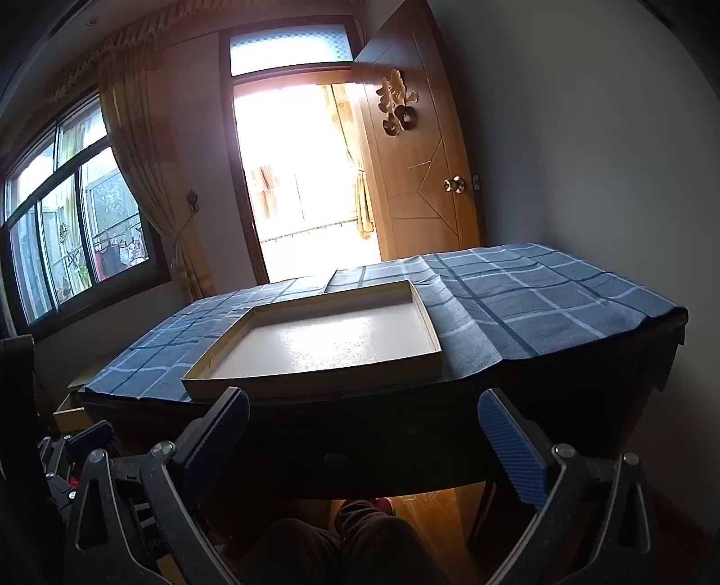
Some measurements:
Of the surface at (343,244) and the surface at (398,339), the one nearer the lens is the surface at (398,339).
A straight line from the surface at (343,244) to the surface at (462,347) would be 2351 mm long.
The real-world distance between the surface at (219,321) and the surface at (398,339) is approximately 424 mm.
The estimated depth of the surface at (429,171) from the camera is 1034 mm.
